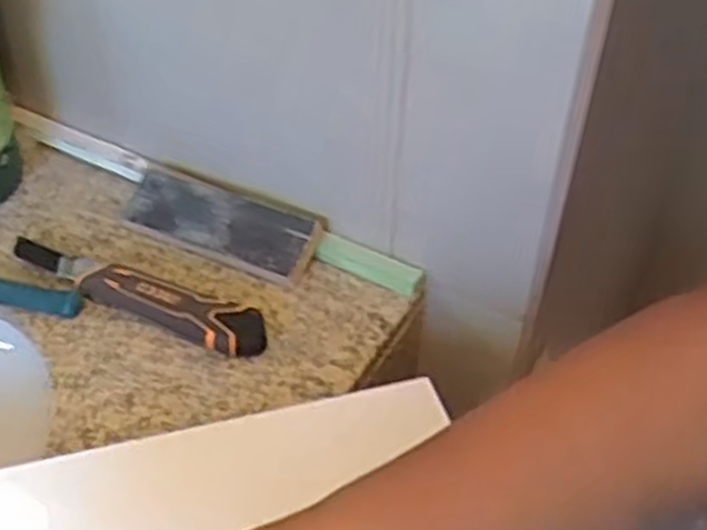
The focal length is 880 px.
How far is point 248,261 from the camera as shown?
73.3 cm

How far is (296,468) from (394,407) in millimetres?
76

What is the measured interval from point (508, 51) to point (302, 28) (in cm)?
16.4

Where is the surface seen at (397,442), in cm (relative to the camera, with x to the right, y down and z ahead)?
(2.8, 11.6, 59.1)

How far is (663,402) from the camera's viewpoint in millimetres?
391

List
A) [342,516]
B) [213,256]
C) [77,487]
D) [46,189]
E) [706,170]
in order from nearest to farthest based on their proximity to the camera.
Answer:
[342,516]
[77,487]
[213,256]
[46,189]
[706,170]

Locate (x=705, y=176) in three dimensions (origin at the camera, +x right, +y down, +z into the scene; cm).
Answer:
(46.6, -12.0, 123.8)

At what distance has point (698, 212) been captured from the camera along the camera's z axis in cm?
130.8

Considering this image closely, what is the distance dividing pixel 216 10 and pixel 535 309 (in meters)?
0.358

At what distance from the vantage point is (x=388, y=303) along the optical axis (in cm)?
71.9

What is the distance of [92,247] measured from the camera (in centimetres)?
76.6

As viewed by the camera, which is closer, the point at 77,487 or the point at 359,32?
the point at 77,487

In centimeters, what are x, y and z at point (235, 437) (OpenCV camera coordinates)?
(-7.7, 11.1, 57.1)

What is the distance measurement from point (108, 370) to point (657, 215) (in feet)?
2.919

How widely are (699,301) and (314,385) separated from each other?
12.48 inches

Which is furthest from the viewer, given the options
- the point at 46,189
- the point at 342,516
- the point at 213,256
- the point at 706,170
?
the point at 706,170

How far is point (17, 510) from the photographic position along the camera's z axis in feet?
1.782

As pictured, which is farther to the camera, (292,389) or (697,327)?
(292,389)

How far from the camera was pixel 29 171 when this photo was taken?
85.0 centimetres

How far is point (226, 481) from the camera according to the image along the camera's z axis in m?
0.570

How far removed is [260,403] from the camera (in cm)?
64.4

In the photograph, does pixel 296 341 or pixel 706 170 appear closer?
pixel 296 341

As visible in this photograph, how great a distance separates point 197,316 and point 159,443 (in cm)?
14.0
